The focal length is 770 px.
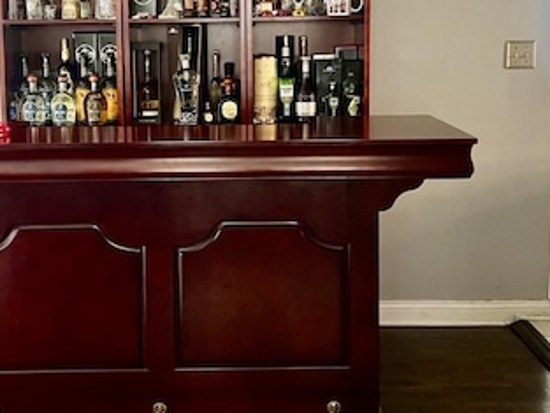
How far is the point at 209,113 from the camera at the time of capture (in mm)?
3416

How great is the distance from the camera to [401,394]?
308cm

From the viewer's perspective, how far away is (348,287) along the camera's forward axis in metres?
2.39

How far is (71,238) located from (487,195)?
2.18 metres

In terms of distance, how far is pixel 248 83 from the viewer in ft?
10.9

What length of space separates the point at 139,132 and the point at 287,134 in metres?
0.45

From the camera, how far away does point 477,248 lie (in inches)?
150

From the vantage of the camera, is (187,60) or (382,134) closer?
(382,134)

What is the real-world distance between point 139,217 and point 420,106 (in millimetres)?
1802

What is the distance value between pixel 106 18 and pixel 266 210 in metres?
1.43

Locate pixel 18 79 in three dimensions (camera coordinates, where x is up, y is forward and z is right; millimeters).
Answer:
(571, 3399, -1162)

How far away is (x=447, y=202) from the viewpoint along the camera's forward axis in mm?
3773

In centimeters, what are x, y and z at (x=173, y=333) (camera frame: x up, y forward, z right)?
(-38, 240, -31)

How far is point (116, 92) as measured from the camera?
3.34 m

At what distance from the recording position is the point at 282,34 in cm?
354

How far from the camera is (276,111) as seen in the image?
11.1 ft

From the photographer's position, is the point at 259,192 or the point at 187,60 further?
the point at 187,60

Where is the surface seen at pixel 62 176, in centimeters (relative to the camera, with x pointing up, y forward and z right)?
(8, 214, -60)

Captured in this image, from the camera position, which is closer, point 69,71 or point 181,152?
point 181,152

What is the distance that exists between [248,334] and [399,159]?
712 millimetres

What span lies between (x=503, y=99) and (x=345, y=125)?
1.47m
